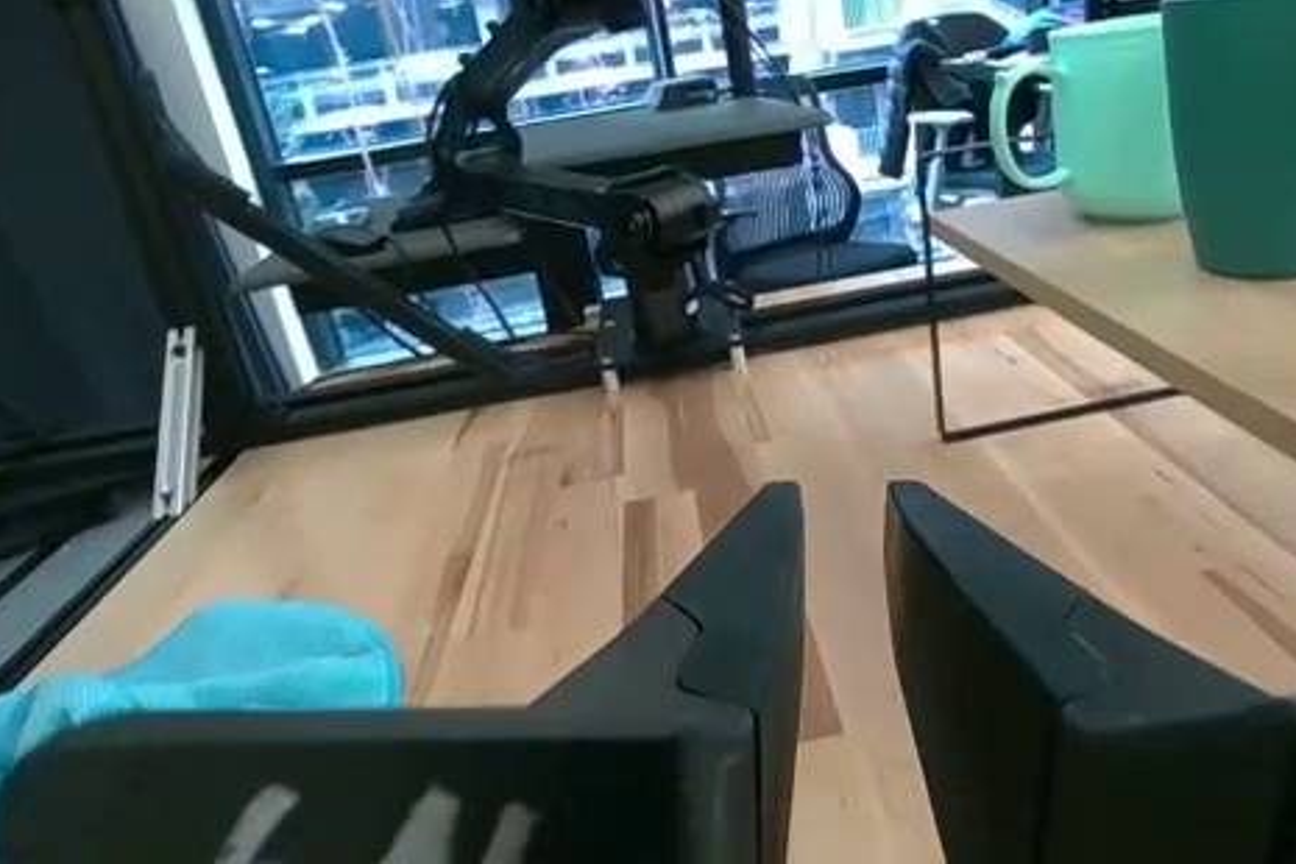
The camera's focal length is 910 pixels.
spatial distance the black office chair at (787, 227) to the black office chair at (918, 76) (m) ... 1.014
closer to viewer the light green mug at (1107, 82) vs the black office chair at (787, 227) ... light green mug
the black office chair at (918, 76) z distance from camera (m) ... 3.766
